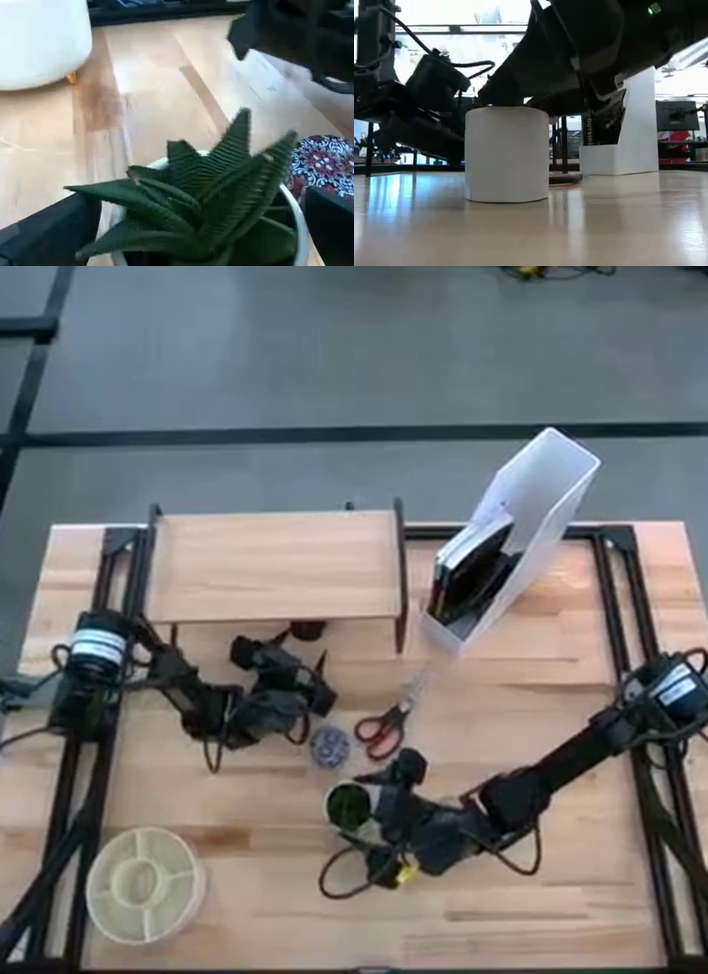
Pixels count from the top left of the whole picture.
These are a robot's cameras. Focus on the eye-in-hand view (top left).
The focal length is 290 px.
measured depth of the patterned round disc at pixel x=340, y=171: 17 centimeters
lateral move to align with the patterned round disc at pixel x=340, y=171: 8 centimeters right
